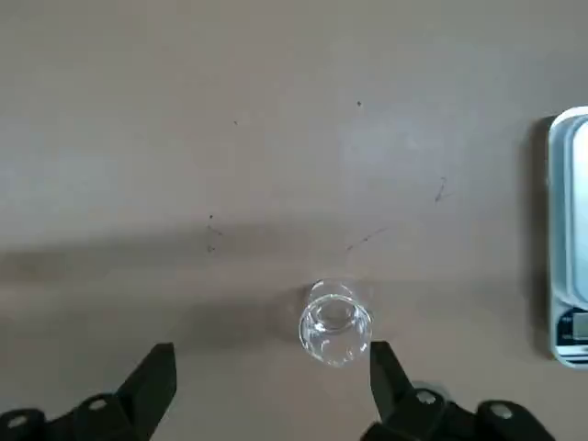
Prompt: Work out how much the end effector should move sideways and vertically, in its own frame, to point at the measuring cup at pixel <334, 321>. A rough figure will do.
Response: right: 4 cm; down: 5 cm

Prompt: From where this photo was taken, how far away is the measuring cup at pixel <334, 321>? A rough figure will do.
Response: 31 cm

